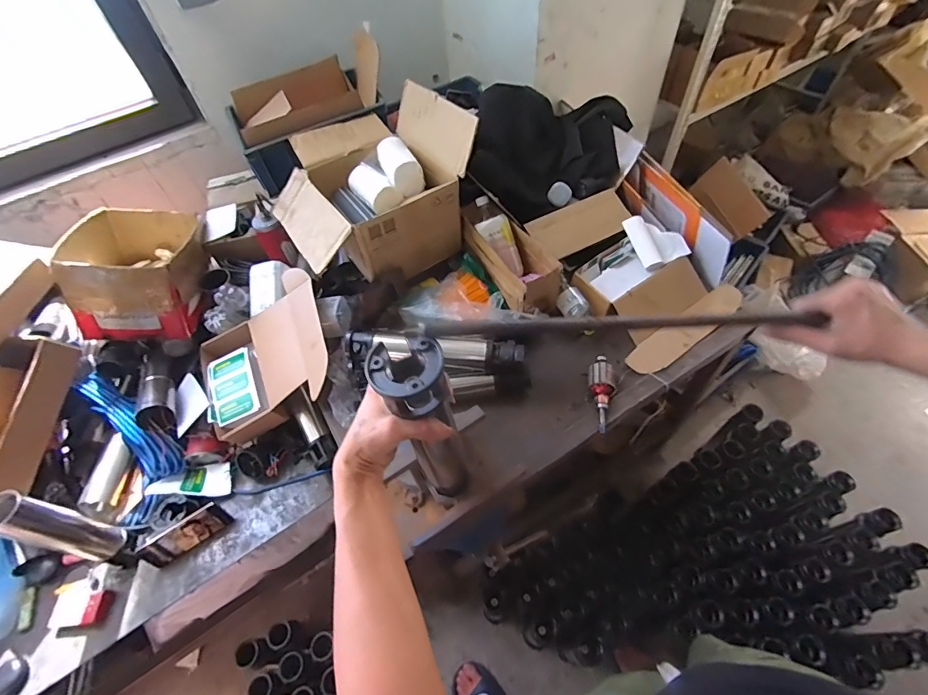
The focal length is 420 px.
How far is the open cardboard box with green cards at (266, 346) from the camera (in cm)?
95.6
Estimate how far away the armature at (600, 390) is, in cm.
88.2
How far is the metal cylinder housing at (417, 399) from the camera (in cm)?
53.5
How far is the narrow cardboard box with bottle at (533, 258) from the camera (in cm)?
100.1
